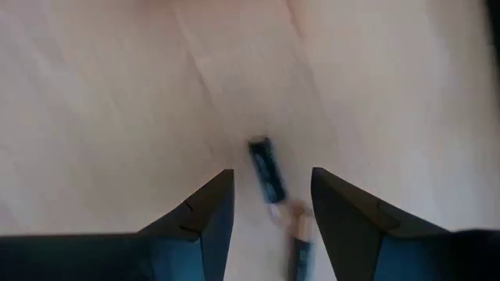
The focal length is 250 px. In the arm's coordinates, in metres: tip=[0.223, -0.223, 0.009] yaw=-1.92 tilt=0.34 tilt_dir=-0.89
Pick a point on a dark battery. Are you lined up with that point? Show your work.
Dark battery: at (266, 167)
Where the gripper would land: (267, 177)
Offset right in the picture ~ -0.001 m
Offset up in the picture ~ 0.005 m
Picture right, in the arm's axes = (cos(yaw), sin(yaw)) = (cos(-1.92), sin(-1.92)) = (-0.342, -0.940)
Picture up, in the arm's axes = (-sin(yaw), cos(yaw)) = (0.940, -0.342)
Move = offset right * picture right + offset up * picture up = -0.001 * (-0.342, -0.940) + 0.005 * (0.940, -0.342) = (0.005, -0.001) m
Goal = tip + move = (0.223, -0.223) + (0.005, -0.001) = (0.228, -0.224) m
Distance to move = sqrt(0.005**2 + (-0.001)**2) = 0.005 m
Lined up (within 0.02 m)? 0.005 < 0.02, so yes
